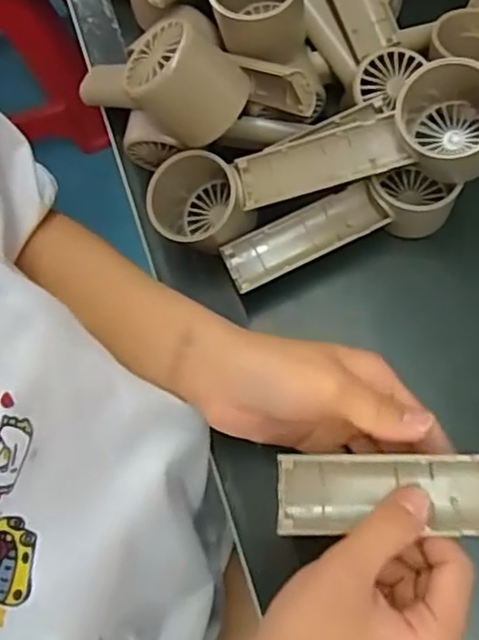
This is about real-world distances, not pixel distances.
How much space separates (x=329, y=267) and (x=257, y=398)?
5.98 inches

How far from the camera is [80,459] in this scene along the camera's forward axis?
0.273 m

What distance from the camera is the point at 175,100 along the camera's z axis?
357 millimetres

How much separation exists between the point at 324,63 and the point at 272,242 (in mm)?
132

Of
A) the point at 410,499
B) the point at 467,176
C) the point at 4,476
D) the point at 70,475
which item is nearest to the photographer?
the point at 4,476

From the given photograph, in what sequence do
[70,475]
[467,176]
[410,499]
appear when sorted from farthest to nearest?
[467,176] → [410,499] → [70,475]

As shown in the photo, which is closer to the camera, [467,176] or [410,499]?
[410,499]

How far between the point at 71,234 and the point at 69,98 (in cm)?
91.6

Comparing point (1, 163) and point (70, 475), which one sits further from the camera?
point (1, 163)

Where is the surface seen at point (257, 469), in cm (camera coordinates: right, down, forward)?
(1.2, 9.0, 41.8)

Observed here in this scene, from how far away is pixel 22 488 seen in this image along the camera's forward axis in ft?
0.828

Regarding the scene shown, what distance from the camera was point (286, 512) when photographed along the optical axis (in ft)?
1.032

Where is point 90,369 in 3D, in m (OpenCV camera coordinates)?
(-0.063, 0.020, 0.288)

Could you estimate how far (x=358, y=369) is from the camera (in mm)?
319

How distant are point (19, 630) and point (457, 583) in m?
0.172

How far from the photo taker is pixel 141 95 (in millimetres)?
359

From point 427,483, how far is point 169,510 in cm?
12.6

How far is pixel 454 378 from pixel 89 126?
3.441 feet

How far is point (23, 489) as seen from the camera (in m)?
0.253

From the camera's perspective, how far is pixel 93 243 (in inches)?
16.11

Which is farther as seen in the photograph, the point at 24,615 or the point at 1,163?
the point at 1,163

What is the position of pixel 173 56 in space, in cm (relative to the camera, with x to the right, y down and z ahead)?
(-3.7, -14.6, 34.9)

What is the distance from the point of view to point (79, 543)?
271 mm
